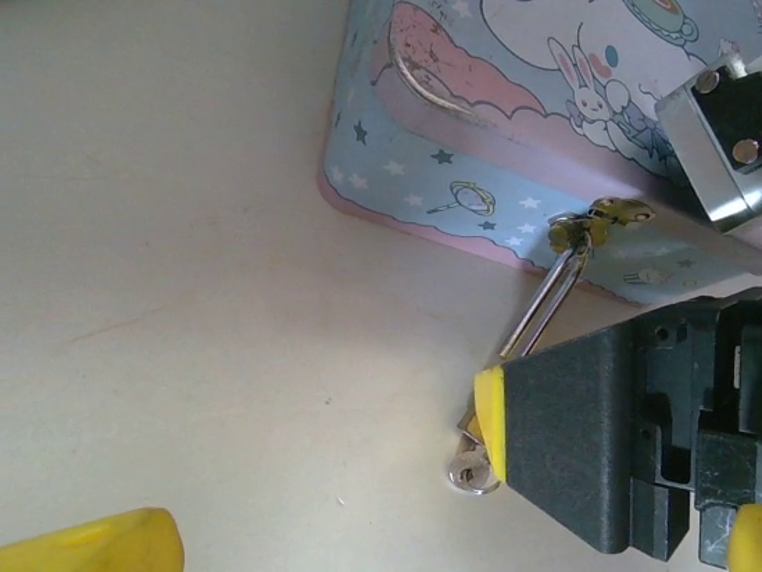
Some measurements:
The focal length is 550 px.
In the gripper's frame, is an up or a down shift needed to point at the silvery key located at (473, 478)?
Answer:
down
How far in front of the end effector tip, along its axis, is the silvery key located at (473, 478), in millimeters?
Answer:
about 87 mm
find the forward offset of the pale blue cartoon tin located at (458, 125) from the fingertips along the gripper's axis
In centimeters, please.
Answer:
about 7.8 cm
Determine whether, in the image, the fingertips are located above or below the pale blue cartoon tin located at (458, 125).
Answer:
below
